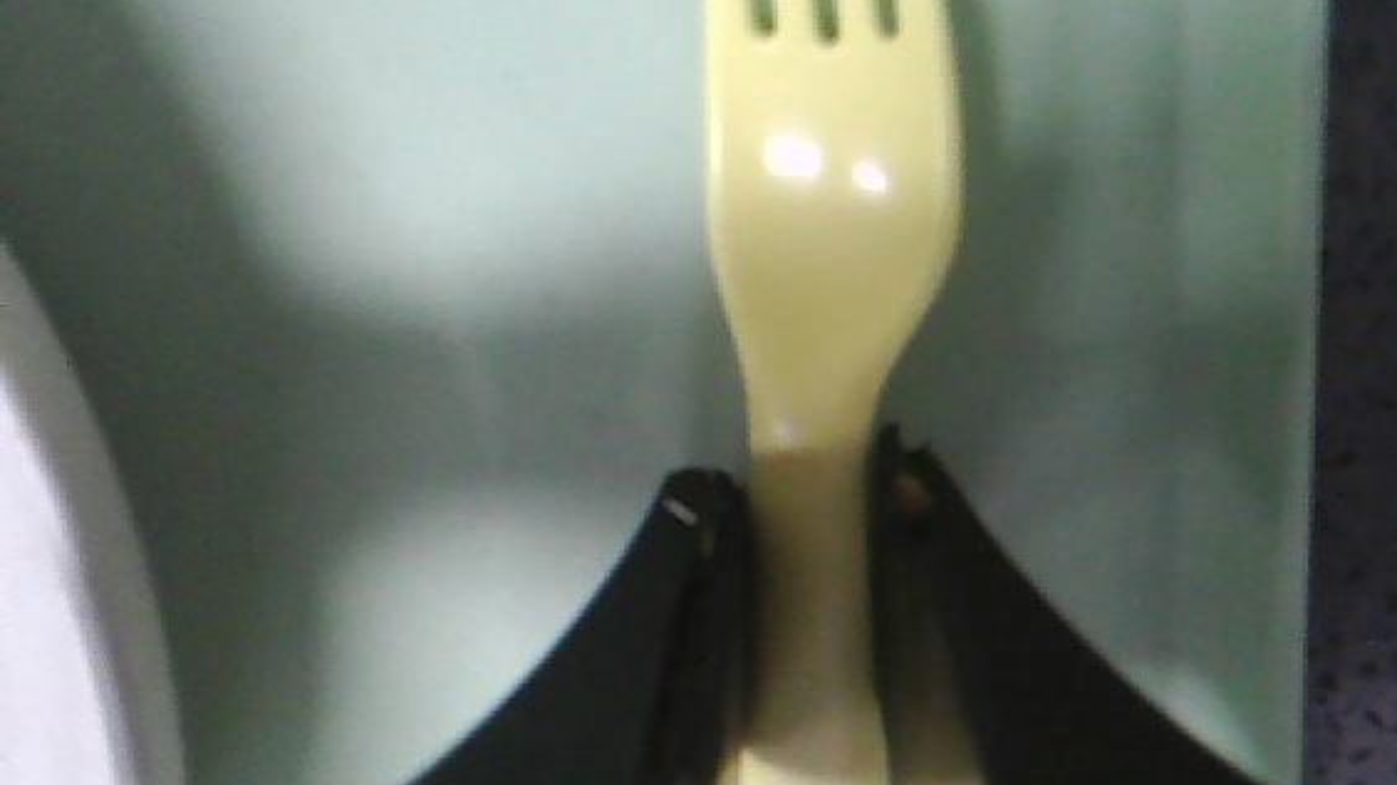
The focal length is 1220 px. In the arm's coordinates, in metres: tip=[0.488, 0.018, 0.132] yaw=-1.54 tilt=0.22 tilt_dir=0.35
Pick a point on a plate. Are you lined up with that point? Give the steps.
Plate: pixel (355, 204)
Spot straight below the gripper: (816, 560)
Gap right in the image ≈ -0.045 m
Gap up in the image ≈ 0.034 m
Image right, in the arm's axes = (cos(yaw), sin(yaw)) = (cos(-1.54), sin(-1.54)) = (0.031, -1.000)
Image up, in the arm's axes = (-sin(yaw), cos(yaw)) = (1.000, 0.031)
Move = gap right * image right + gap up * image up = -0.045 * (0.031, -1.000) + 0.034 * (1.000, 0.031) = (0.033, 0.046) m
New position = tip + move = (0.488, 0.018) + (0.033, 0.046) = (0.521, 0.064) m
Length of the move = sqrt(0.033^2 + 0.046^2) = 0.057 m
Lined up (within 0.02 m)? 0.057 >= 0.02, so no
